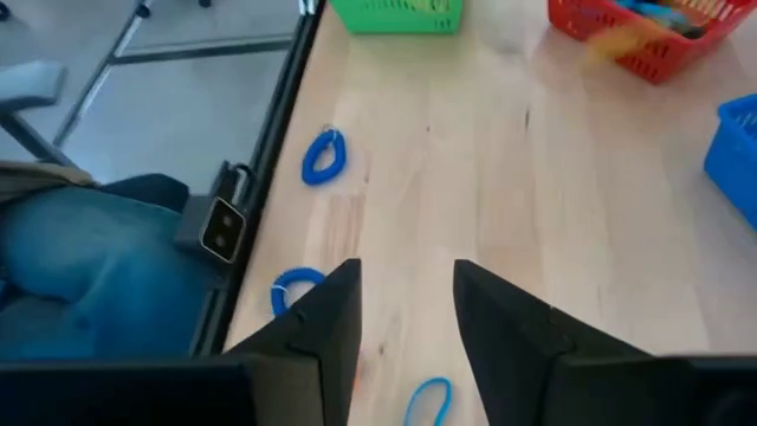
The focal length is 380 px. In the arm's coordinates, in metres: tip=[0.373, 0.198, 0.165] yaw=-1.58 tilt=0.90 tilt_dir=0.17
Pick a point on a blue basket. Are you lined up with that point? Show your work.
Blue basket: at (731, 155)
Going straight down, the gripper lands at: (450, 366)
Gap right in the picture ≈ 0.197 m
Gap up in the picture ≈ 0.119 m
Picture right, in the arm's axes = (cos(yaw), sin(yaw)) = (cos(-1.58), sin(-1.58)) = (-0.009, -1.000)
Picture up, in the arm's axes = (-sin(yaw), cos(yaw)) = (1.000, -0.009)
Move = gap right × picture right + gap up × picture up = 0.197 × (-0.009, -1.000) + 0.119 × (1.000, -0.009) = (0.117, -0.198) m
Goal = tip + move = (0.373, 0.198) + (0.117, -0.198) = (0.490, 0.000) m
Distance to move = √(0.117² + (-0.198)²) = 0.230 m
Lined up (within 0.02 m)? 0.230 ≥ 0.02, so no
